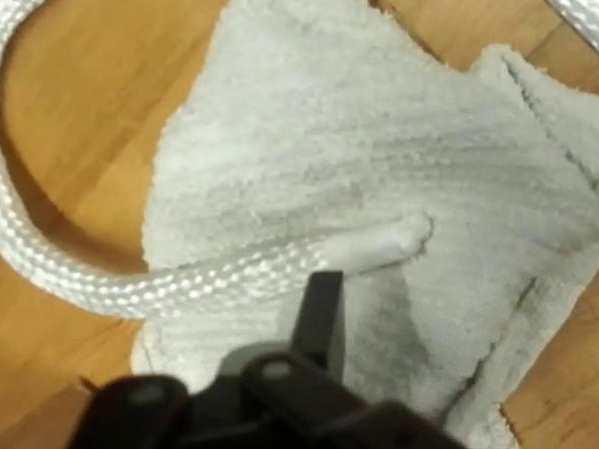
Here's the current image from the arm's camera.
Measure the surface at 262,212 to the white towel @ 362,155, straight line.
1.3 inches
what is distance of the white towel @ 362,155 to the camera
7.1 inches
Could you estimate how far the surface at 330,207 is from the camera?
7.5 inches
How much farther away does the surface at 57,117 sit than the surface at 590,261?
3.3 inches
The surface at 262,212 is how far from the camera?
7.8 inches
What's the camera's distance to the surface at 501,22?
7.9 inches
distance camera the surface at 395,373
7.5 inches
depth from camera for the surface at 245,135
7.4 inches
